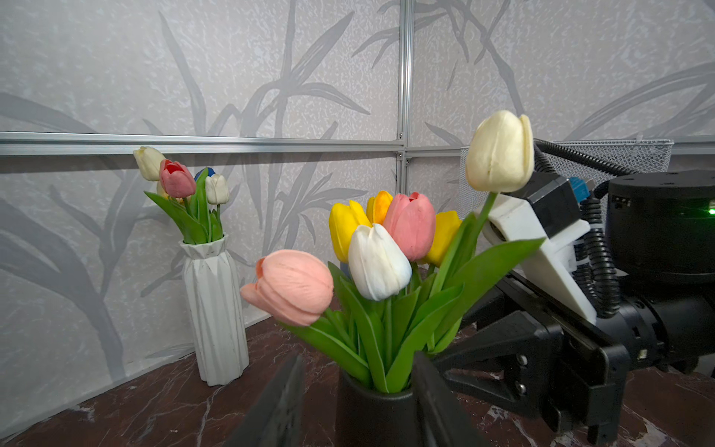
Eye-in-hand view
Question: how far to strafe and how far to raise or lower to aim at the cream tulip seen at (x=499, y=151)
Answer: Right 0.076 meters, up 0.060 meters.

Question: Check the distance from my fingertips to the black vase seen at (x=371, y=418).
Answer: About 0.109 meters.

Question: Do you know how far the fingertips are from the white ribbed vase seen at (x=214, y=309)?
Answer: About 0.393 meters.

Question: Along the approach direction, how far is the cream tulip seen at (x=499, y=151) past the fingertips?
Answer: About 0.069 meters.

